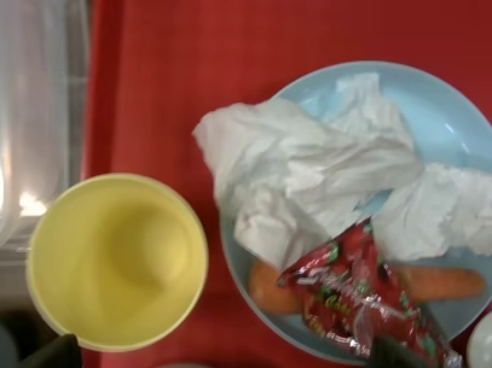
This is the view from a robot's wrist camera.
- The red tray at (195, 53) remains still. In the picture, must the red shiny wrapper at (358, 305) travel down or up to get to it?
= up
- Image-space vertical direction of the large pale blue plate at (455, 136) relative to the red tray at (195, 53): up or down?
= down
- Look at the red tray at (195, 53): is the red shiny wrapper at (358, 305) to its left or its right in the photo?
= right
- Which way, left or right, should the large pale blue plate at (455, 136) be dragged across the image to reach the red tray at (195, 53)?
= left
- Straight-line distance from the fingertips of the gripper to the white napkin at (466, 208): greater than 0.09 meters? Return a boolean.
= true
